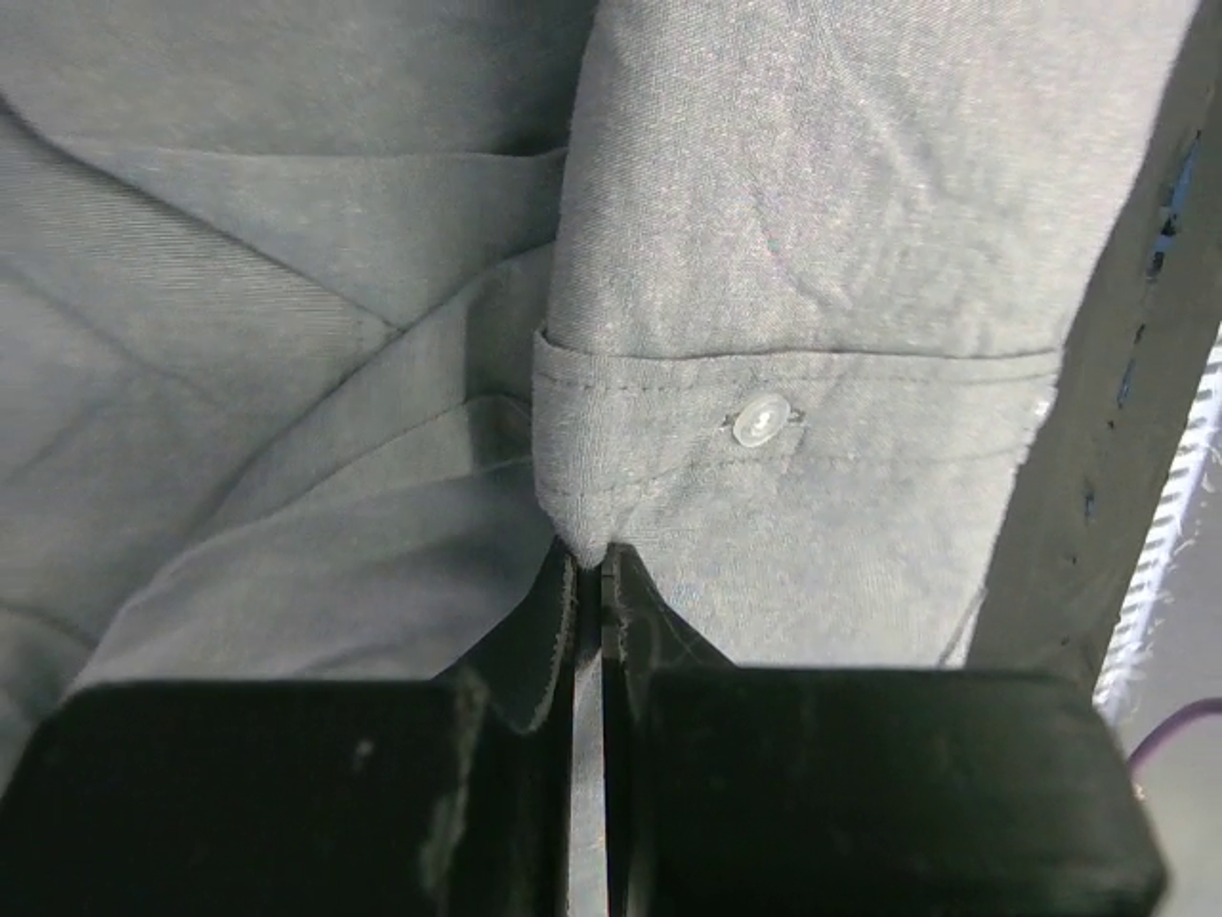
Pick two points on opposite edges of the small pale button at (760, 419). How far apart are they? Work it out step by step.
True span: about 1.3 cm
Endpoints: (738, 442), (781, 399)
Apparent span = sqrt((781 - 738)^2 + (442 - 399)^2) = 61 px
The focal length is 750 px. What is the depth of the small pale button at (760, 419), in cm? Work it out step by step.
Depth = focal length * true span / apparent span = 750 * 1.3 / 61 = 16.0 cm
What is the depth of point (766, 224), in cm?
14.1
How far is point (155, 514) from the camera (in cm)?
15.7
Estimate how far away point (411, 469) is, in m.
0.170
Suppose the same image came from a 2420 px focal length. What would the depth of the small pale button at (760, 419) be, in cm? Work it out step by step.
Depth = focal length * true span / apparent span = 2420 * 1.3 / 61 = 51.6 cm
